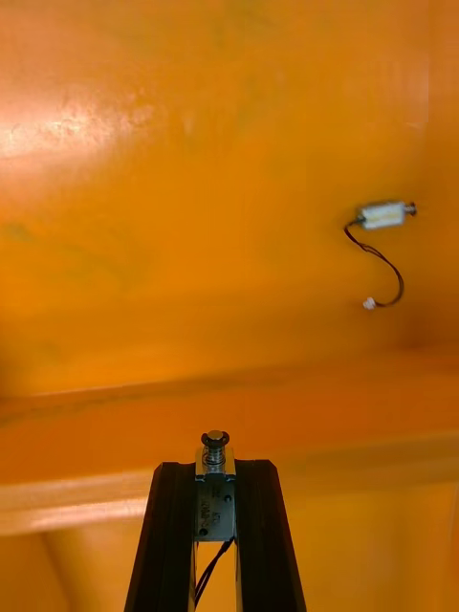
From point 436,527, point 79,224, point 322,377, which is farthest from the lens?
point 436,527

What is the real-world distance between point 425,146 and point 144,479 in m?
0.21

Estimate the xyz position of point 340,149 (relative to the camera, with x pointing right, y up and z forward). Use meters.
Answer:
(0.061, 0.074, 0.188)

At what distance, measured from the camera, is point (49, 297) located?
0.684 feet

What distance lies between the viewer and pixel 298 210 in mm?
198

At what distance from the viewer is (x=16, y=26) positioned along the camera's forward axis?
0.17 meters

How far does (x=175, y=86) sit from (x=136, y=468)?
0.18 m

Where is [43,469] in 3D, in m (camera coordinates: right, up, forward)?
(-0.084, -0.082, 0.177)

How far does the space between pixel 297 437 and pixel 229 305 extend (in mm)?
79

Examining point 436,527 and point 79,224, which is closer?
point 79,224

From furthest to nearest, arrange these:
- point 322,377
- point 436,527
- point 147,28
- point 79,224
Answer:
point 436,527 → point 322,377 → point 79,224 → point 147,28

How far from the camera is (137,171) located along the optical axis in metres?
0.19

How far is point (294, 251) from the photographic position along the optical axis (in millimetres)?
205

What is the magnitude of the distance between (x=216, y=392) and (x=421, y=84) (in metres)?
0.19

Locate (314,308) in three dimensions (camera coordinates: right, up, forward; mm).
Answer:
(54, -7, 217)

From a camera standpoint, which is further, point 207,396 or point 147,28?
point 207,396

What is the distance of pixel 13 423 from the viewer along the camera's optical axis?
0.699ft

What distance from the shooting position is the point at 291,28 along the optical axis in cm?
16.9

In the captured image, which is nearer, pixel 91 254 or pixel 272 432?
pixel 272 432

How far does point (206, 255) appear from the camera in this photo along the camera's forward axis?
20.4 cm

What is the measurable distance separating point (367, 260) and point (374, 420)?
0.279 feet

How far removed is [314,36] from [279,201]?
75mm

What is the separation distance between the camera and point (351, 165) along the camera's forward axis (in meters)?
0.19
